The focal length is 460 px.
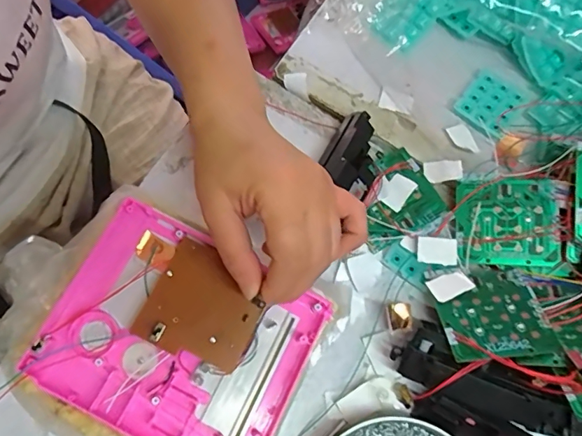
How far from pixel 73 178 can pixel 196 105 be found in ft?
0.628

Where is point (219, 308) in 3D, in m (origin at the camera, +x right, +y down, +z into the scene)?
(-0.049, 0.062, 0.309)

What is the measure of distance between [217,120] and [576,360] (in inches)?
11.04

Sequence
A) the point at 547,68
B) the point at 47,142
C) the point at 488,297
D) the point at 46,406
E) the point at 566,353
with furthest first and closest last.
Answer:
the point at 547,68
the point at 47,142
the point at 488,297
the point at 566,353
the point at 46,406

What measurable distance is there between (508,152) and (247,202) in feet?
0.887

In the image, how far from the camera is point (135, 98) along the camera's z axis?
45.2cm

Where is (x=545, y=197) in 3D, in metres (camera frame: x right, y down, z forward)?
(0.197, -0.016, 0.368)

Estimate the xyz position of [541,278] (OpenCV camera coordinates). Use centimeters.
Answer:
(18.8, 4.5, 35.6)

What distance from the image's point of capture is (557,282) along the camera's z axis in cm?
35.2

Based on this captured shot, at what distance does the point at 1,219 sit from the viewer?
366 millimetres

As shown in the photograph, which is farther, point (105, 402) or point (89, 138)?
point (89, 138)

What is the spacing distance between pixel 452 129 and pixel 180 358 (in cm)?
29.9

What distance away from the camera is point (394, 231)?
370 mm

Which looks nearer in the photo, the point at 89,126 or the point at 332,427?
the point at 332,427

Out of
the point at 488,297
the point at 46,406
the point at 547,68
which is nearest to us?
the point at 46,406

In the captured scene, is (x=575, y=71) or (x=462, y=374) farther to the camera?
(x=575, y=71)

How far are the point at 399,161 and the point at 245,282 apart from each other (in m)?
0.197

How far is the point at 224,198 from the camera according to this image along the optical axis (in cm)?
26.5

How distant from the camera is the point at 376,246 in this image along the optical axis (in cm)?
37.3

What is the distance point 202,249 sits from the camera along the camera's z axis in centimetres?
31.9

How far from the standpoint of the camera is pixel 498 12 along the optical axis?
41.6cm

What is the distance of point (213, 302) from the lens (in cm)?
31.0

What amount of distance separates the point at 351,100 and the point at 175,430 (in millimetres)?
298
